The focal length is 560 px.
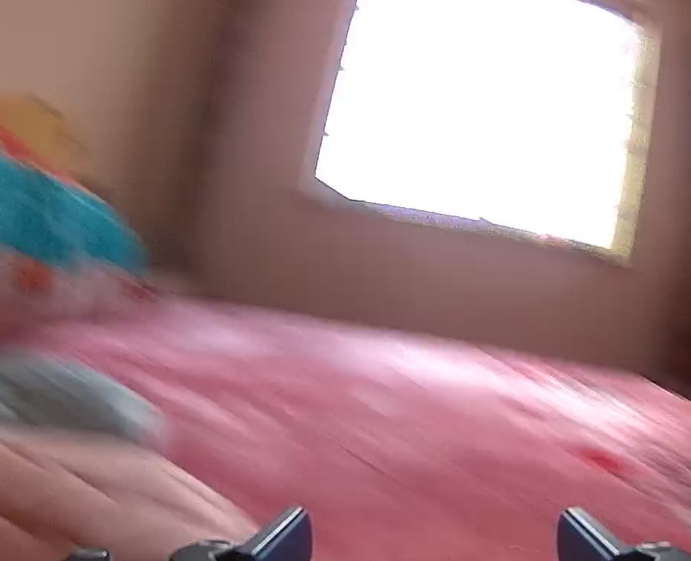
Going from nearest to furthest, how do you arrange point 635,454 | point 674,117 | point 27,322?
1. point 635,454
2. point 27,322
3. point 674,117

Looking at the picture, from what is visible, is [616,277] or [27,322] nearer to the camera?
[27,322]

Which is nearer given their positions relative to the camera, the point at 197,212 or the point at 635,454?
the point at 635,454

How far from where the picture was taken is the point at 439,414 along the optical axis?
781mm

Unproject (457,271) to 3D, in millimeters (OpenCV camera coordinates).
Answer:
(451, -39, 2261)

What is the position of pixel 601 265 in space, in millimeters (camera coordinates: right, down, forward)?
(1046, -91, 2150)

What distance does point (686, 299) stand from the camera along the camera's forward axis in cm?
204.5

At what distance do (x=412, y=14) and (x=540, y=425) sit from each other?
2098 mm

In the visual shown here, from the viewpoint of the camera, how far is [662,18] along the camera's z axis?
6.757ft

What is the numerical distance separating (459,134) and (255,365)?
1688 millimetres

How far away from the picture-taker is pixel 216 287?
243.6cm

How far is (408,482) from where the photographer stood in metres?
0.54

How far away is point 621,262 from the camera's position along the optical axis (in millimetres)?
2132

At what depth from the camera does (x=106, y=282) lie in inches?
41.84

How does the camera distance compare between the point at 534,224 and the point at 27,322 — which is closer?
the point at 27,322

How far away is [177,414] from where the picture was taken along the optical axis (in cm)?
64.7

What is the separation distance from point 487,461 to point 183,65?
2.38 meters

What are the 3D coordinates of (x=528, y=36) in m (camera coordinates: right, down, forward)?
(0.754, -1.122, 2.237)

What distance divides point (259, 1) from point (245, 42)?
21.2 centimetres

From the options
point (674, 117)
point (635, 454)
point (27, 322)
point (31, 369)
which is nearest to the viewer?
point (31, 369)

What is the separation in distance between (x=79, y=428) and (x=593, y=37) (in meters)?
2.56

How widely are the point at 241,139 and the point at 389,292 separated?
94.4 cm

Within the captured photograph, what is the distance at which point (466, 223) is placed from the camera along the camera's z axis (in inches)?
88.63
